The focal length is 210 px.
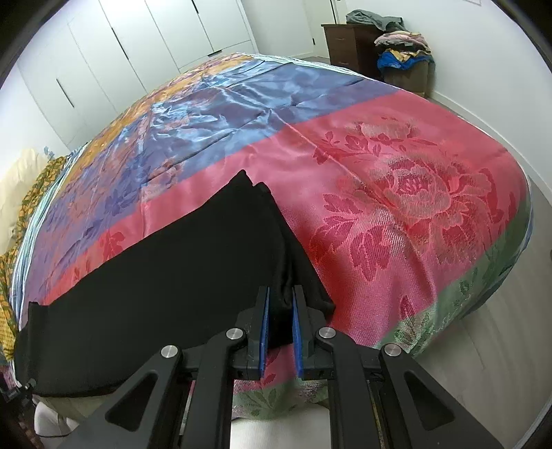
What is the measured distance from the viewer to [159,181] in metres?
0.247

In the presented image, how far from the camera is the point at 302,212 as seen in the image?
0.155m

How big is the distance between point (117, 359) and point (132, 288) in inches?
2.78

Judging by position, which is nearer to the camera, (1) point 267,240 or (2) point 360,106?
(1) point 267,240

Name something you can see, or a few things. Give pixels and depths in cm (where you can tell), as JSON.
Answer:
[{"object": "bedspread", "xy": [213, 101], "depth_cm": 35.7}, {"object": "bed", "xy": [430, 213], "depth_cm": 12.0}, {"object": "brown dresser", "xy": [347, 44]}]

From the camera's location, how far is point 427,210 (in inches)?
4.80

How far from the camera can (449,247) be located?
10.2cm

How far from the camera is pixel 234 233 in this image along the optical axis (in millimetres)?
153

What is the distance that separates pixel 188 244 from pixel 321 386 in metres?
0.143

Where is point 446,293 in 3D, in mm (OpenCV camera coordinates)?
(101, 34, 96)

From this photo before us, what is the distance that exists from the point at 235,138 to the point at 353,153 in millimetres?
149

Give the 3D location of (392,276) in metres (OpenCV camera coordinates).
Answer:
(0.067, 0.023, 0.110)

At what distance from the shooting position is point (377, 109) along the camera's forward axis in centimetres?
21.2

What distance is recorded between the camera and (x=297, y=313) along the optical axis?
0.088 m

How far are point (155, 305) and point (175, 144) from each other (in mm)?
263

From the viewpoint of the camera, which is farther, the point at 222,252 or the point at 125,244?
the point at 125,244

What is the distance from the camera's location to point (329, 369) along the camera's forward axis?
2.40 inches

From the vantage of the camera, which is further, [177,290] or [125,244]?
[125,244]
